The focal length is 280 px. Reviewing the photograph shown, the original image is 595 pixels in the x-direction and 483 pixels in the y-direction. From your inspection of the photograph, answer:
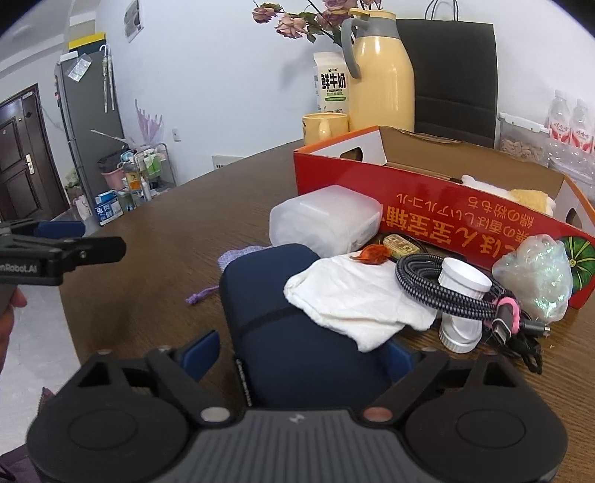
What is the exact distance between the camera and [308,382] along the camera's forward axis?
0.107 m

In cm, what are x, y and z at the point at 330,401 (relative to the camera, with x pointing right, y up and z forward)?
(1.3, -5.4, 10.2)

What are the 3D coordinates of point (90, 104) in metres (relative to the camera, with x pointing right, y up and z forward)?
(-1.971, 1.557, 1.706)

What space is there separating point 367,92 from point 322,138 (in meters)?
0.131

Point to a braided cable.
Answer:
[439, 286]

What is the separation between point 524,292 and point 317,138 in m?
0.470

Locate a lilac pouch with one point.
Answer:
(234,256)

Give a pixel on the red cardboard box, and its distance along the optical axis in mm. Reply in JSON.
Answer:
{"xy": [446, 223], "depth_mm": 211}

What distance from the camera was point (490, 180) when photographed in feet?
1.094

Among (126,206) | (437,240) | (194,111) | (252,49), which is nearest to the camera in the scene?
(437,240)

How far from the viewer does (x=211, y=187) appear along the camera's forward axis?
1.419ft

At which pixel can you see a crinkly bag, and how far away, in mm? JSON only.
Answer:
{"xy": [536, 275], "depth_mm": 130}

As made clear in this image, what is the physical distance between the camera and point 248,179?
0.437 meters

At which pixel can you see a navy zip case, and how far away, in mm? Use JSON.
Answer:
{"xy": [283, 334], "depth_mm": 124}

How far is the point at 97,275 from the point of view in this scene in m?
0.262

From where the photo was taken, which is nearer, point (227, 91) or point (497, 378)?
point (497, 378)

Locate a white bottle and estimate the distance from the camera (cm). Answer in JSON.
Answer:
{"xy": [462, 331], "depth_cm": 14.4}

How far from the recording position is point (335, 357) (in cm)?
11.5

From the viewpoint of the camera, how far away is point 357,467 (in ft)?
0.131

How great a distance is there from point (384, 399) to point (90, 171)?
3022 millimetres

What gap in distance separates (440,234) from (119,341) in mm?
285

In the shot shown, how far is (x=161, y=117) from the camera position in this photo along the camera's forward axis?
4.847ft

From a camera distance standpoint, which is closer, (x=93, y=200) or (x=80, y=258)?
(x=80, y=258)
